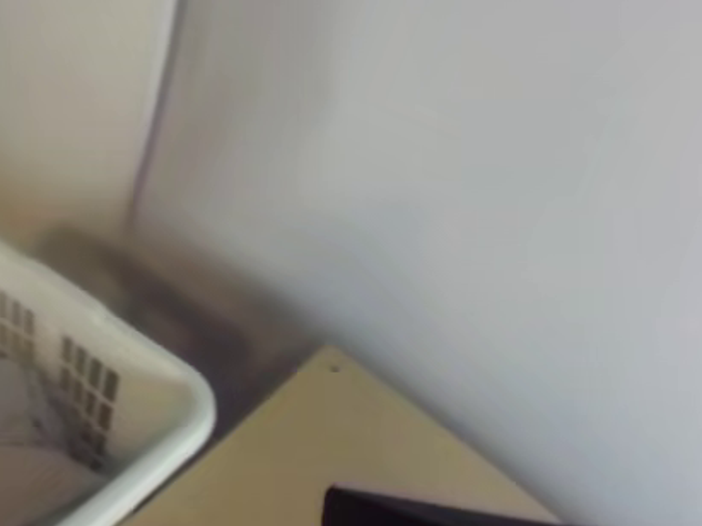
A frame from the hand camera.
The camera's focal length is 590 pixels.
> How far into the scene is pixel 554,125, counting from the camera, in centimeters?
about 53.6 centimeters
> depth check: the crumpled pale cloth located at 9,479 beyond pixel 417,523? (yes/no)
yes
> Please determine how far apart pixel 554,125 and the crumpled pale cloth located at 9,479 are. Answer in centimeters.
about 57.8 centimeters
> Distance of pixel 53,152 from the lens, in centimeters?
about 88.8 centimeters
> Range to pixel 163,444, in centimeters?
about 39.5 centimeters
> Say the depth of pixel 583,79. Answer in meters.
about 0.509 meters
